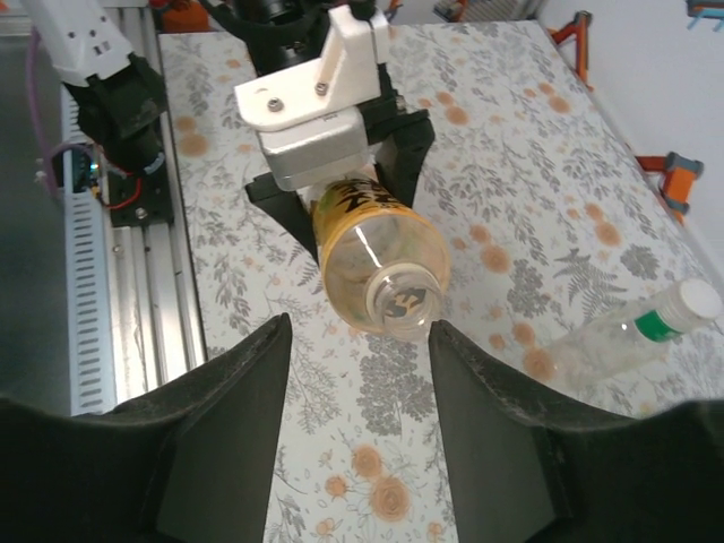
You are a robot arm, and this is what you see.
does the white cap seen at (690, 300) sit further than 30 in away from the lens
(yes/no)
no
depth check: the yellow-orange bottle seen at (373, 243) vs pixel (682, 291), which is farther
pixel (682, 291)
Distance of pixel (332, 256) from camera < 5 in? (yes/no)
no
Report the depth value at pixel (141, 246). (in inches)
20.6 in
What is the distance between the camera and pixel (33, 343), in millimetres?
455 mm
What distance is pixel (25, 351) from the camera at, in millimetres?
451 mm
